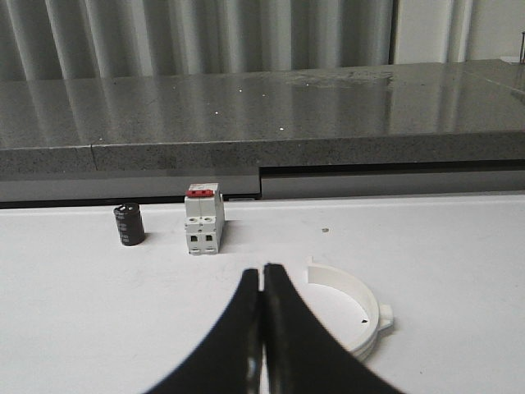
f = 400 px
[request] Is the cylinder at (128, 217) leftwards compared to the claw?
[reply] yes
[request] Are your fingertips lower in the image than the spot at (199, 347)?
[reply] no
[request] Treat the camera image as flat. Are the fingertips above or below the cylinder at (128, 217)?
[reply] below
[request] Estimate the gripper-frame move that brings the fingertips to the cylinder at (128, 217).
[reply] left: 16.3 cm, then down: 13.3 cm, then forward: 34.4 cm
